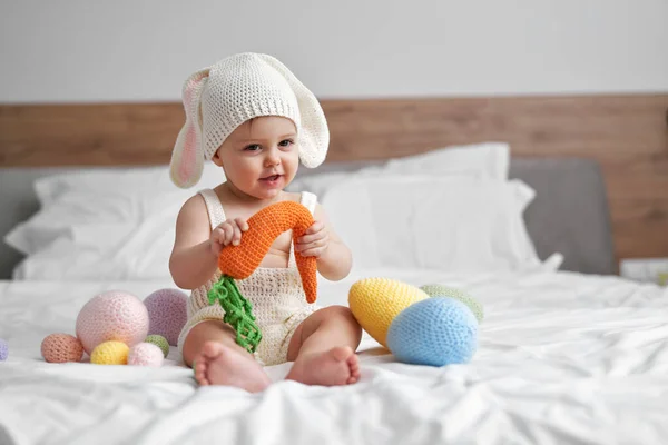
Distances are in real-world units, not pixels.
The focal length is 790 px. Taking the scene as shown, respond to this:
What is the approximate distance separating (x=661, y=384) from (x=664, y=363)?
13cm

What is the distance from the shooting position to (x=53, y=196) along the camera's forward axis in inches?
102

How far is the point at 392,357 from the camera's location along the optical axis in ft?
3.90

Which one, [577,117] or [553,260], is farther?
[577,117]

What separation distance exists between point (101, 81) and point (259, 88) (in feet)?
5.66

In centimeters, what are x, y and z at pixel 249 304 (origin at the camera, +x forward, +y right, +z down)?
(121, -13, 12)

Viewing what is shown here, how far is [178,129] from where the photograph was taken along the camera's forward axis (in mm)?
2881

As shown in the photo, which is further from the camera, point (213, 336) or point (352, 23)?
point (352, 23)

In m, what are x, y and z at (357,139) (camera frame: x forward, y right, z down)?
(2.97, 0.09, -0.31)

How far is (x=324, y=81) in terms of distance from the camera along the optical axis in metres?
2.95

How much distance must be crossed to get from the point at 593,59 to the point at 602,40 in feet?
0.26

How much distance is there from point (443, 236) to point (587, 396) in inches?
63.9

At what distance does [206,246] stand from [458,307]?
391 mm

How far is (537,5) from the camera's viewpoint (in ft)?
9.91

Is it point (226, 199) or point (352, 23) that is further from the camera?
point (352, 23)

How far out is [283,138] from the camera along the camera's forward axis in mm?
1327

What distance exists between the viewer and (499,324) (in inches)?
59.5

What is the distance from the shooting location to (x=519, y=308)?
1.78 metres

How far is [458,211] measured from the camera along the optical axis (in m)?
2.55

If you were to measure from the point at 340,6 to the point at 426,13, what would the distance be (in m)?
0.33

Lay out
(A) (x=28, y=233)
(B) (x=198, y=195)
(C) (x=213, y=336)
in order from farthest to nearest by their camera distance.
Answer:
1. (A) (x=28, y=233)
2. (B) (x=198, y=195)
3. (C) (x=213, y=336)

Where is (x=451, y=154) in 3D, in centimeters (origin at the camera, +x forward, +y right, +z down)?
(277, 41, -24)

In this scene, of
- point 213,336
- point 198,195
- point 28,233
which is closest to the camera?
point 213,336
